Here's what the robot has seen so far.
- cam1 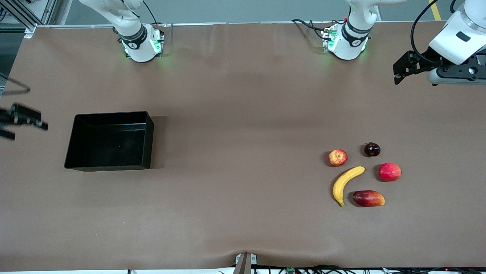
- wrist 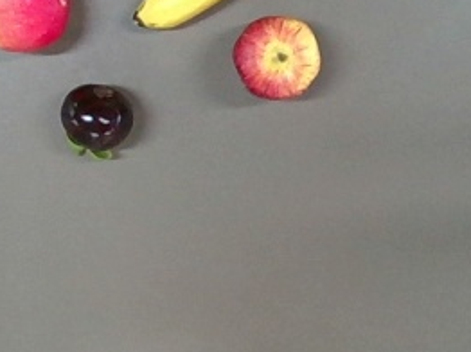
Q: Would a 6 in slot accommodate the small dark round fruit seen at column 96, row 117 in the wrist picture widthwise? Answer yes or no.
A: Yes
